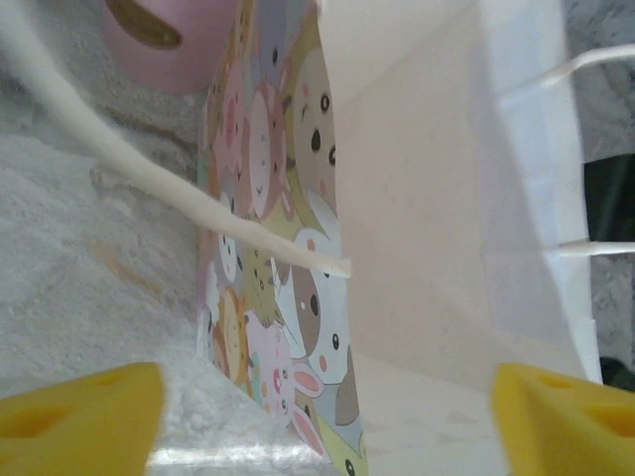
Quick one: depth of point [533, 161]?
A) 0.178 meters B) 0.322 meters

A

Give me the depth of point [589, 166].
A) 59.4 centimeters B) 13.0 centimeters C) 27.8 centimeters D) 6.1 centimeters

C

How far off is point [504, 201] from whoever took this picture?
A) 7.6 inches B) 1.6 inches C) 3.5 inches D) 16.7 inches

A

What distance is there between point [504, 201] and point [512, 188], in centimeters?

0.7 centimeters

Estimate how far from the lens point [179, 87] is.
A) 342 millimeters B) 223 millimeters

A

